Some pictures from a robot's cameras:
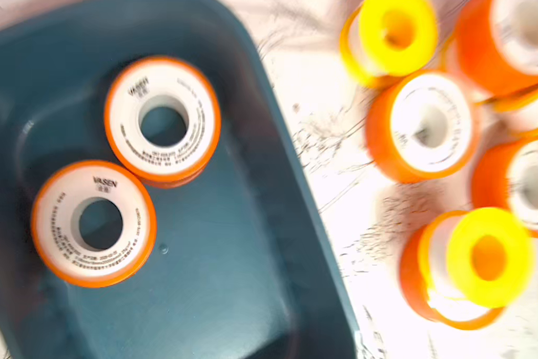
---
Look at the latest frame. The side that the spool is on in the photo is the left.
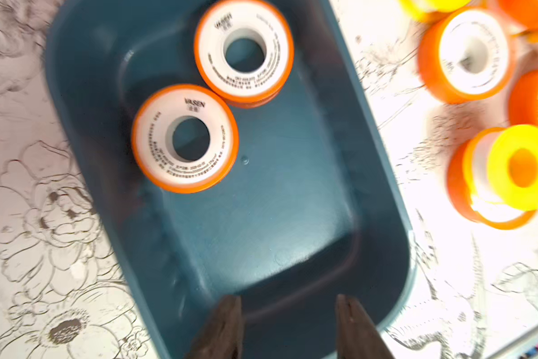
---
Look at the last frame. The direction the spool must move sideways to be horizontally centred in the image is right.
